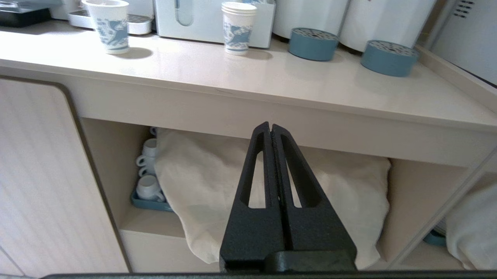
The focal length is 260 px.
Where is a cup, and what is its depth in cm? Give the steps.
Location: (238, 12)
Edge pixels: (223, 26), (251, 30)
Apparent span = sqrt((251 - 223)^2 + (30 - 26)^2) = 28 px
Actual span ≈ 6.2 cm
Depth = focal length * actual span / apparent span = 260 * 6.2 / 28 = 57.6 cm
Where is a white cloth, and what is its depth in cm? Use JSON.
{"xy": [200, 158], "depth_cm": 75.7}
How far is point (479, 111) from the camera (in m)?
0.49
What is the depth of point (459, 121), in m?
0.45
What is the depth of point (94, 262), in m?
0.84
